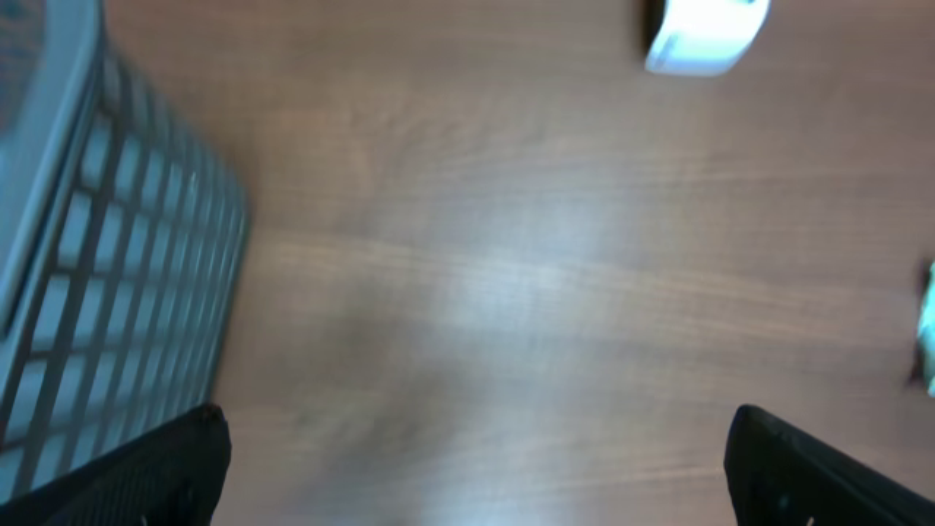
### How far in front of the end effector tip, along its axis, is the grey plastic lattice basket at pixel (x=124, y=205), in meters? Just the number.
0.150

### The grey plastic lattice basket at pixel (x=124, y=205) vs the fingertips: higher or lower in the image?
higher

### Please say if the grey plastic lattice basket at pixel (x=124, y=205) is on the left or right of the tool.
left

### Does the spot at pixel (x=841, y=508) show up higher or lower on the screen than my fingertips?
lower

